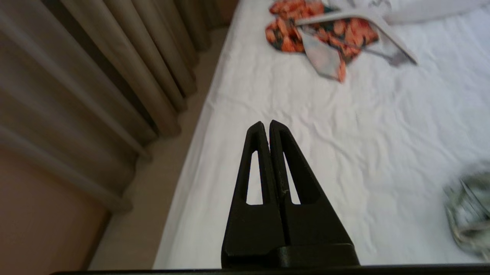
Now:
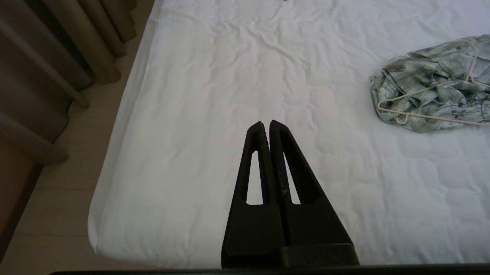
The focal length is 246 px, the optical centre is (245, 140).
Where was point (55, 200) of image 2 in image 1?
[118, 250]
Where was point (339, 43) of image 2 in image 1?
[403, 137]
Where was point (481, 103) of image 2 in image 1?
out of view
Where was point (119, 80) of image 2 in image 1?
[179, 135]
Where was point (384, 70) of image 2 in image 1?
[464, 183]
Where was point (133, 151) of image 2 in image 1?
[182, 257]
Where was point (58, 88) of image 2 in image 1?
[129, 146]
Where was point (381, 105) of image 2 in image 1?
[462, 232]
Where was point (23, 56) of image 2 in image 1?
[104, 123]
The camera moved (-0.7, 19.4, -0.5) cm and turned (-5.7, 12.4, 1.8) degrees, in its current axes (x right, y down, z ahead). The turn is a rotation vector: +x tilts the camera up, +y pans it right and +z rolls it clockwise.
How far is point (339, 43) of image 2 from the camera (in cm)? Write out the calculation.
Match in image 1: (403, 137)
Lens distortion: small
Corrected for the turn = (403, 137) rotated by (5.7, -12.4, -1.8) degrees = (336, 110)
Disparity in y = 110 − 43 = 67 px
Pixels from centre = 110 − 140 = -30 px
Depth = (focal length × move down − pixels from centre × move ahead) / disparity = (246 × 19.4 − (-30) × (-0.5)) / 67 = (4772.4 − 15) / 67 = 4757.4 / 67 = 71.0 cm
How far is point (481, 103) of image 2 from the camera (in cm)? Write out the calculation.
Match in image 1: out of view, so can't triangulate
Depth by eye ≈ 54.5 cm
